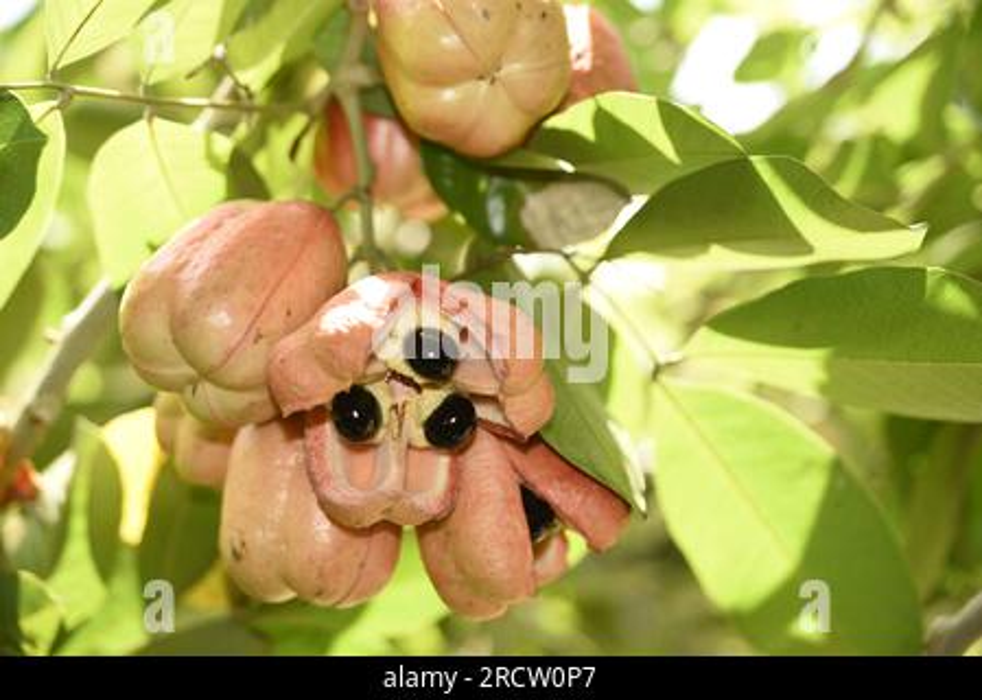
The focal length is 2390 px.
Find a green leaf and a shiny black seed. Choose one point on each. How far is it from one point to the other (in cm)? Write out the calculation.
Green leaf: at (760, 222), depth ≈ 86.1 cm
Shiny black seed: at (357, 414), depth ≈ 80.3 cm
Offset in the image plane ≈ 15.7 cm
Depth offset = 86.1 − 80.3 = 5.8 cm
Total distance = √(offset in the image plane² + depth offset²) = √(15.7² + 5.8²) = 16.7 cm
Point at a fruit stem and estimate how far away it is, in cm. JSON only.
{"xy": [359, 134], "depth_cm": 94.6}
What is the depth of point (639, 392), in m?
1.006
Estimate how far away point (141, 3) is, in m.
0.855
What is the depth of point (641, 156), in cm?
87.4
